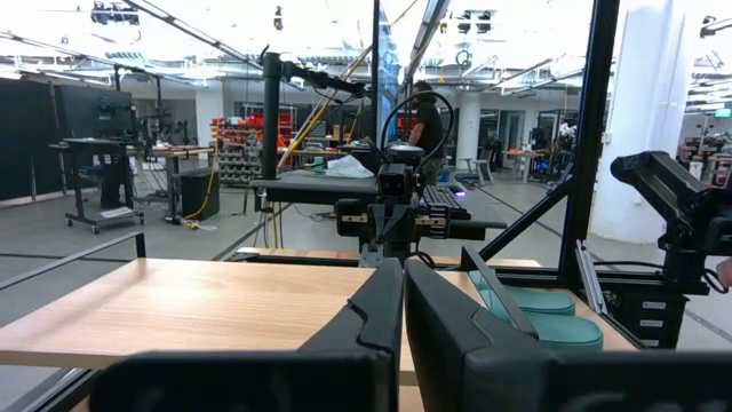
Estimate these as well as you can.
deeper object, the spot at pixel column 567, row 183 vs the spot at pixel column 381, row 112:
The spot at pixel column 381, row 112.
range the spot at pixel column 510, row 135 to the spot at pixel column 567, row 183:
3.8 m.
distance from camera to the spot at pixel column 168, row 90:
4.1 m.
